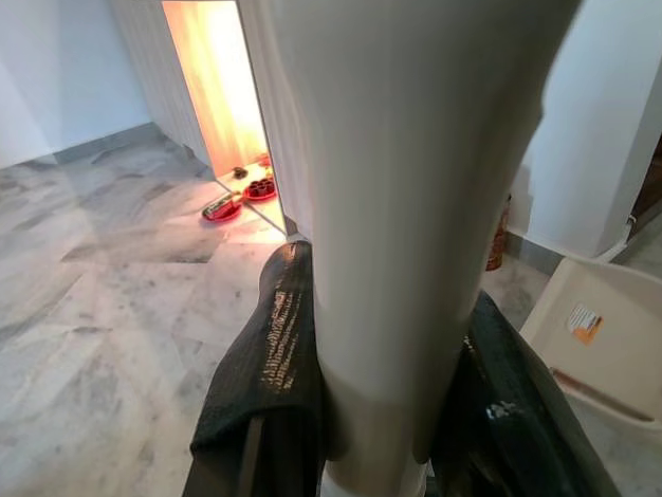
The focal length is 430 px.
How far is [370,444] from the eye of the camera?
0.067 m

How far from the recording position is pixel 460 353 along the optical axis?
6.4 centimetres

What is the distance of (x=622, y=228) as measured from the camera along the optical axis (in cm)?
111.7

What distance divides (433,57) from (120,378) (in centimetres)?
124.5

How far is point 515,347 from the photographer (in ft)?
0.205

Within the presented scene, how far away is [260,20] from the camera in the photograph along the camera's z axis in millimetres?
1051

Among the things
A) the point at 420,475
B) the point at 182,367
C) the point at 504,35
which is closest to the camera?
the point at 504,35

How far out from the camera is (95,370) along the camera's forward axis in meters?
1.136

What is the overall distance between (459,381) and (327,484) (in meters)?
0.035

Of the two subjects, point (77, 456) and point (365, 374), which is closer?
point (365, 374)

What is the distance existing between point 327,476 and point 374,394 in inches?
1.06

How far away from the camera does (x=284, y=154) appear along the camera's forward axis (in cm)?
126.8

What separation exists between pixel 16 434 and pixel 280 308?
127.3 centimetres

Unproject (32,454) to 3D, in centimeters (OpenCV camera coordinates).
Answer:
(-67.4, 46.4, 96.6)

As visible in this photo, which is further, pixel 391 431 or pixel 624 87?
pixel 624 87

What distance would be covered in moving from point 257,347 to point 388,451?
0.091 ft

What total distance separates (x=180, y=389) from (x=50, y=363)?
421 mm

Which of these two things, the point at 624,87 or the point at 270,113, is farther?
the point at 270,113

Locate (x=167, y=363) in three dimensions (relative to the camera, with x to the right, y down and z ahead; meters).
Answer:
(-0.429, 0.302, 1.123)

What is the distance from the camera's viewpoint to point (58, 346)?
4.020 ft

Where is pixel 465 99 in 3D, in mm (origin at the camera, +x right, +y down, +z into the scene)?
(17, -19, 54)

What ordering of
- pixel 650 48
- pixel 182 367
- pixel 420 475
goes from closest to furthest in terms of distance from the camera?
pixel 420 475 → pixel 650 48 → pixel 182 367

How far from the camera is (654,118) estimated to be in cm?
92.7
